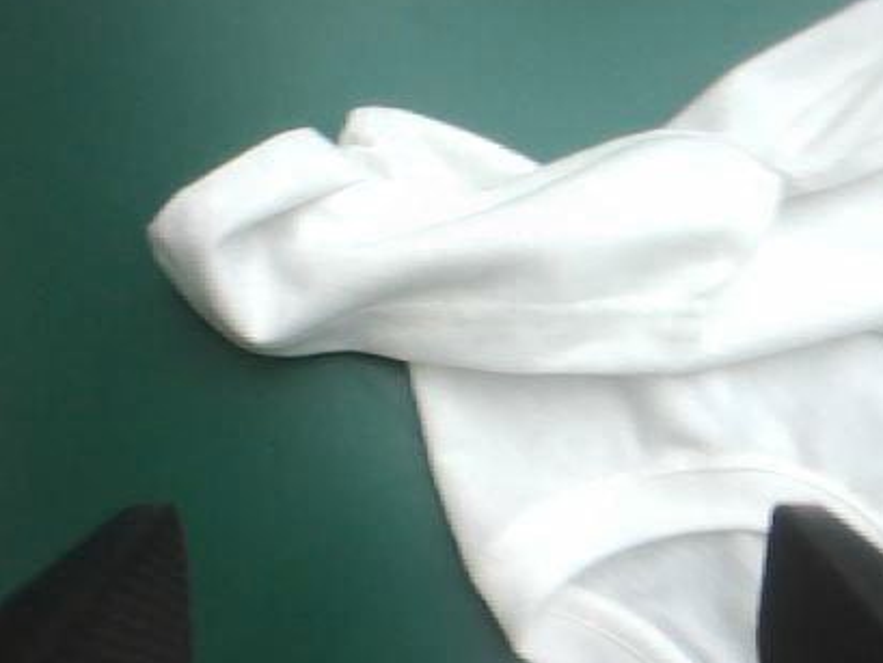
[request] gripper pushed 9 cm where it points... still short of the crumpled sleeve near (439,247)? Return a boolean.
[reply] true
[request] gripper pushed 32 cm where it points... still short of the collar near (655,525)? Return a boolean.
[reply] false
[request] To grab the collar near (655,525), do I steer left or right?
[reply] Right, no doubt.
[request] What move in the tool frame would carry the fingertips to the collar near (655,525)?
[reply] Go 5.6 cm to the right, 11.1 cm down and 18.2 cm forward.
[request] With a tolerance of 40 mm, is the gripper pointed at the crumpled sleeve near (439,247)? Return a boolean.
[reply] true
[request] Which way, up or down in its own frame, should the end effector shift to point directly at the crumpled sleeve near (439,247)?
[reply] It's down.
